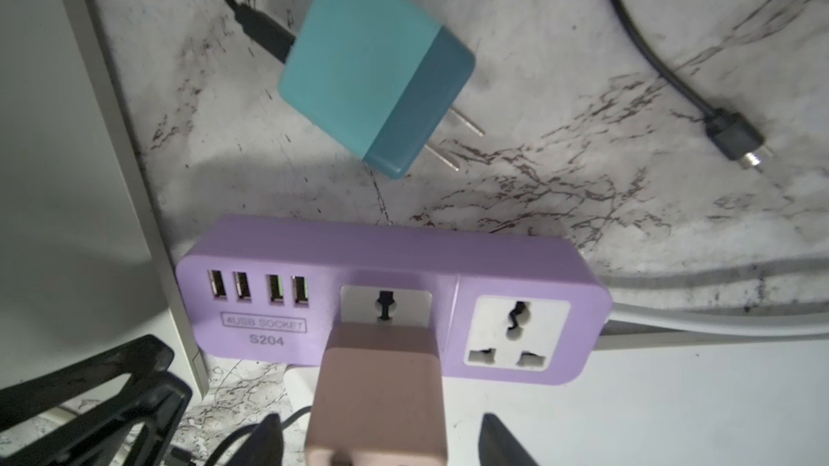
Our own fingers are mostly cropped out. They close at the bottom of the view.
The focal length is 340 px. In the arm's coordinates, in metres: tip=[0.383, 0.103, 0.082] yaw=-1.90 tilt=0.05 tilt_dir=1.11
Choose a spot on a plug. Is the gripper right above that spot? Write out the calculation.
Plug: pixel (376, 424)
Going straight down, the gripper lands at: (385, 438)
Gap right in the picture ≈ -0.002 m
Gap up in the picture ≈ 0.003 m
Picture right, in the arm's axes = (cos(yaw), sin(yaw)) = (cos(-1.90), sin(-1.90)) = (-0.323, -0.946)
Picture up, in the arm's axes = (-sin(yaw), cos(yaw)) = (0.946, -0.323)
Move = gap right * picture right + gap up * picture up = -0.002 * (-0.323, -0.946) + 0.003 * (0.946, -0.323) = (0.003, 0.001) m
Target = tip + move = (0.383, 0.103) + (0.003, 0.001) = (0.386, 0.104) m
Length of the move = sqrt(0.003^2 + 0.001^2) = 0.003 m
Lined up (within 0.02 m)? 0.003 < 0.02, so yes
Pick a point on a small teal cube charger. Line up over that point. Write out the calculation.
Small teal cube charger: pixel (376, 74)
Going straight down, the gripper lands at: (385, 438)
Gap right in the picture ≈ -0.005 m
Gap up in the picture ≈ 0.087 m
Picture right, in the arm's axes = (cos(yaw), sin(yaw)) = (cos(-1.90), sin(-1.90)) = (-0.323, -0.946)
Picture up, in the arm's axes = (-sin(yaw), cos(yaw)) = (0.946, -0.323)
Move = gap right * picture right + gap up * picture up = -0.005 * (-0.323, -0.946) + 0.087 * (0.946, -0.323) = (0.084, -0.023) m
Target = tip + move = (0.383, 0.103) + (0.084, -0.023) = (0.467, 0.080) m
Length of the move = sqrt(0.084^2 + (-0.023)^2) = 0.087 m
Lined up before moving (within 0.02 m)? 0.087 >= 0.02, so no
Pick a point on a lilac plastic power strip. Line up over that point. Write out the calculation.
Lilac plastic power strip: pixel (459, 265)
Going straight down, the gripper lands at: (385, 438)
Gap right in the picture ≈ 0.023 m
Gap up in the picture ≈ 0.030 m
Picture right, in the arm's axes = (cos(yaw), sin(yaw)) = (cos(-1.90), sin(-1.90)) = (-0.323, -0.946)
Picture up, in the arm's axes = (-sin(yaw), cos(yaw)) = (0.946, -0.323)
Move = gap right * picture right + gap up * picture up = 0.023 * (-0.323, -0.946) + 0.030 * (0.946, -0.323) = (0.021, -0.031) m
Target = tip + move = (0.383, 0.103) + (0.021, -0.031) = (0.404, 0.072) m
Length of the move = sqrt(0.021^2 + (-0.031)^2) = 0.037 m
Lined up before moving (within 0.02 m)? 0.037 >= 0.02, so no
